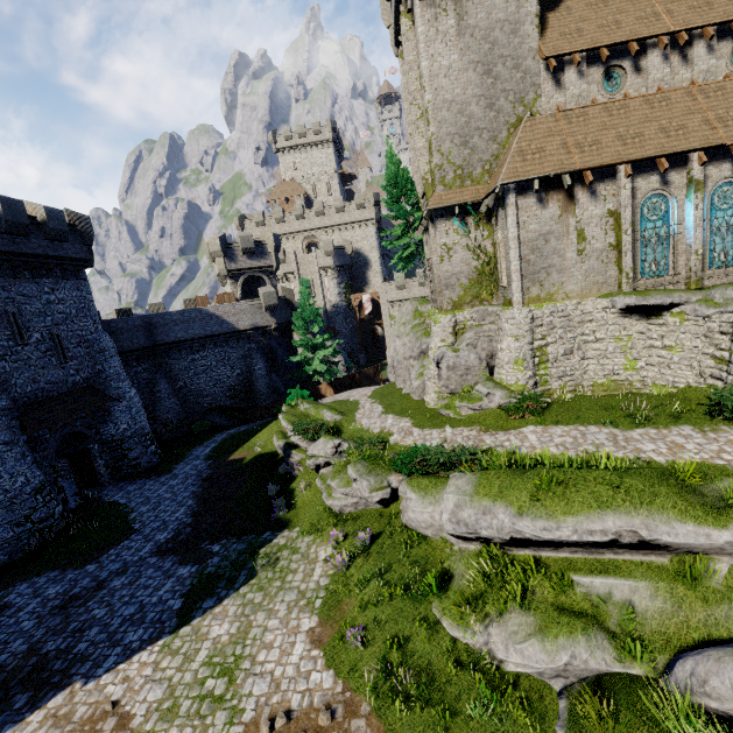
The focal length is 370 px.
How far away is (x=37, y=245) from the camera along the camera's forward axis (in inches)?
826

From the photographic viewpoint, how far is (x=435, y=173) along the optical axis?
20.0 meters

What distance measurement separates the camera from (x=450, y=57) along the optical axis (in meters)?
18.8

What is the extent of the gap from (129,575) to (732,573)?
731 inches

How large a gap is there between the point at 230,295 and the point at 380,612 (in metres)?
33.6

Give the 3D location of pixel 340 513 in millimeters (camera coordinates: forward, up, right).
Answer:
(15199, -5978, -1045)

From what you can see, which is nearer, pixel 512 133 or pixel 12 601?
pixel 12 601

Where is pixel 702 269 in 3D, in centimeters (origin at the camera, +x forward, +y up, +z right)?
(1727, 449, 1557)

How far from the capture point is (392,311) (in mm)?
51076

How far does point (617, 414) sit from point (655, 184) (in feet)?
35.3

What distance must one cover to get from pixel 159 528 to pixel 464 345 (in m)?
17.5

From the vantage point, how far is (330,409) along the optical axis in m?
23.2

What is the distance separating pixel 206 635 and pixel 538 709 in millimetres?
8931

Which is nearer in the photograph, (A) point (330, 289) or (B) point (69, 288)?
(B) point (69, 288)

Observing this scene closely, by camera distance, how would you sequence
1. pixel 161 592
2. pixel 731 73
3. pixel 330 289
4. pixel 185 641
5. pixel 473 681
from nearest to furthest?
pixel 473 681 < pixel 185 641 < pixel 161 592 < pixel 731 73 < pixel 330 289

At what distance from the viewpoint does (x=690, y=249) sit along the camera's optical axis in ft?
55.5

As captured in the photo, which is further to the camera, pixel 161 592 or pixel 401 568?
pixel 161 592

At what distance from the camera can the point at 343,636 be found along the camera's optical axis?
10.2 m

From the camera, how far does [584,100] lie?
1868cm

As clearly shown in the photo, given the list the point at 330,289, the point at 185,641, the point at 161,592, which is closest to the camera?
the point at 185,641

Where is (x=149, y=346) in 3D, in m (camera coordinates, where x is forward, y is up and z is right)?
(31.12, 1.66, -18.08)

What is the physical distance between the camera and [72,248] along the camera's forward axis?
23296 millimetres

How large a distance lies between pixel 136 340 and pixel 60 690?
25.0m
